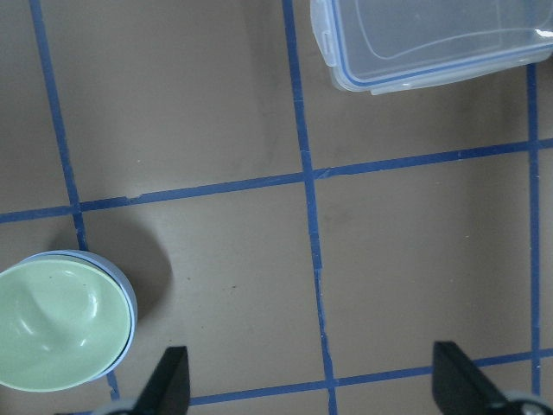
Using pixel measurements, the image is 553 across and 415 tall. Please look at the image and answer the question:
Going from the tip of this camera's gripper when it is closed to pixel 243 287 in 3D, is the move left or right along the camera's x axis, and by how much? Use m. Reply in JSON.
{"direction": "left", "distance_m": 0.050}

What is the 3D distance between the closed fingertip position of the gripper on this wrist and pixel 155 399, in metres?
0.068

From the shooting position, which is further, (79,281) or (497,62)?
(79,281)

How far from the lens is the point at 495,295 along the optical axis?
1.444ft

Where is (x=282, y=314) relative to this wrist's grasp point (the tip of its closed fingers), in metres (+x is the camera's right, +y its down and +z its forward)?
(-0.007, 0.060, 0.281)

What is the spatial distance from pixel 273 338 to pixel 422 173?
0.786ft

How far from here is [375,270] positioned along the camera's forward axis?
43.3 centimetres

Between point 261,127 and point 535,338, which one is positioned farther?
point 535,338

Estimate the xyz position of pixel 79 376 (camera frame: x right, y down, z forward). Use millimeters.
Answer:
(-195, 166, 394)

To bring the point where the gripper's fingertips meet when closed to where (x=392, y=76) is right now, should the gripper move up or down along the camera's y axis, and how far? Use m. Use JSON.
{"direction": "up", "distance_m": 0.165}

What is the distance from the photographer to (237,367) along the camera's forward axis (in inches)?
17.78

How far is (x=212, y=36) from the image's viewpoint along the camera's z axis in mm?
393

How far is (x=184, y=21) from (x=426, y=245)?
336mm

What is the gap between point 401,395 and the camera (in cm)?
46.1

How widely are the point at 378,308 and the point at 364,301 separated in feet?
0.060

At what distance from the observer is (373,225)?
0.425 m

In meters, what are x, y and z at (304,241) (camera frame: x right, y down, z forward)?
(0.028, 0.036, 0.428)

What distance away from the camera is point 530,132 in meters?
0.413

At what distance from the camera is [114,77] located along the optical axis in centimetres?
39.7

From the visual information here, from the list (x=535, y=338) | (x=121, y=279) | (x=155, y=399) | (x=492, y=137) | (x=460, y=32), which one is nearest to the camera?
(x=155, y=399)

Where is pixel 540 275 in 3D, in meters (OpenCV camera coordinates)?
(0.286, 0.074, 0.437)

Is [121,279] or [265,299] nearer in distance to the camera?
[121,279]

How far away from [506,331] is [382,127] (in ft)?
0.884

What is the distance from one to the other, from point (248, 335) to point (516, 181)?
13.01 inches

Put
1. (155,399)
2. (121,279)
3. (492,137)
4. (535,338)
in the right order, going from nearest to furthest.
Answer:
1. (155,399)
2. (121,279)
3. (492,137)
4. (535,338)

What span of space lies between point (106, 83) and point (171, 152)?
0.091 metres

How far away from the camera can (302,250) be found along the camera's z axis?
0.429 meters
